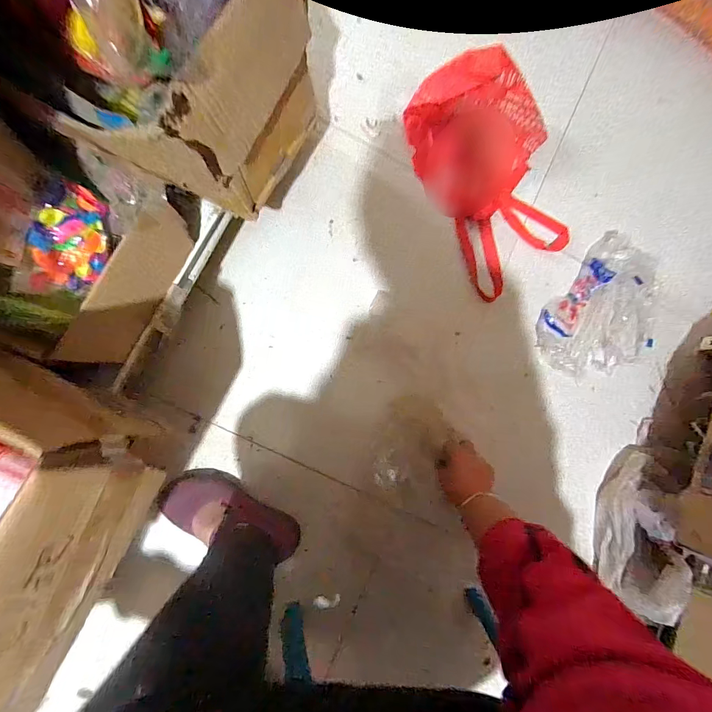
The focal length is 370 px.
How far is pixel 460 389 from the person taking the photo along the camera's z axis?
0.726 metres

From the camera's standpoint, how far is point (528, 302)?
74.2 cm

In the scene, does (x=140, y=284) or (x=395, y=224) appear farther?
(x=395, y=224)

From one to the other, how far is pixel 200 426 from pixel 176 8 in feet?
1.788

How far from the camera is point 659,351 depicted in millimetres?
759

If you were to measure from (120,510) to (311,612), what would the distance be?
17.29 inches

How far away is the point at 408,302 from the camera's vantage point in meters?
0.699

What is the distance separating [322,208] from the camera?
69.8 cm

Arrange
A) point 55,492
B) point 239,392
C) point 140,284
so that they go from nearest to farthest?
point 55,492
point 140,284
point 239,392

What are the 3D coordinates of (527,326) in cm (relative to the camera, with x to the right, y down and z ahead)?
(33.9, -5.8, 73.5)

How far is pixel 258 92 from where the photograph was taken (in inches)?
15.80

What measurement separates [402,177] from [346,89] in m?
0.198

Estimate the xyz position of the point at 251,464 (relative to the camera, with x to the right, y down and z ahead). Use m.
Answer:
(-0.184, 0.191, 0.656)

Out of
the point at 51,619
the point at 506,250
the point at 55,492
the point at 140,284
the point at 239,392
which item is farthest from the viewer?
the point at 506,250

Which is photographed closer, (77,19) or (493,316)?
(77,19)

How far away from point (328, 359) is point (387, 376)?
0.373ft

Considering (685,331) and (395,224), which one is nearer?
(395,224)

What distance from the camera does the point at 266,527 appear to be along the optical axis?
0.614 metres

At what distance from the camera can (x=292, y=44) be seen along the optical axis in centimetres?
41.9

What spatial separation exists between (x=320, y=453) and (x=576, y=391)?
517mm

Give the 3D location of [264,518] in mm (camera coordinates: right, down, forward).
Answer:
(-153, 271, 621)

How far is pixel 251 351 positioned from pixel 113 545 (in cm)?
36.2

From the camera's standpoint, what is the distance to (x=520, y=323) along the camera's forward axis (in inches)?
28.92
